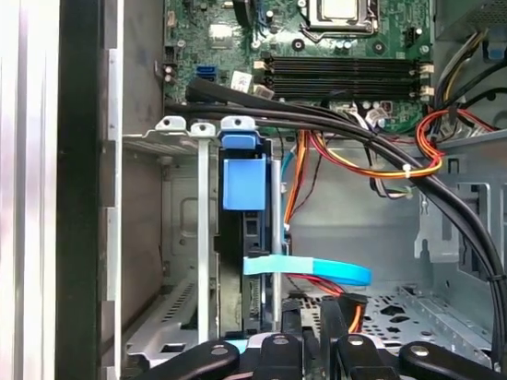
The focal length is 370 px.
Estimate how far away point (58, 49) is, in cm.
16.6
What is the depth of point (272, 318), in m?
0.194
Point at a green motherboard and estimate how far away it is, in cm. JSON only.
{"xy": [204, 34], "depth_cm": 32.7}
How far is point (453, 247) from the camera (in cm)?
29.3
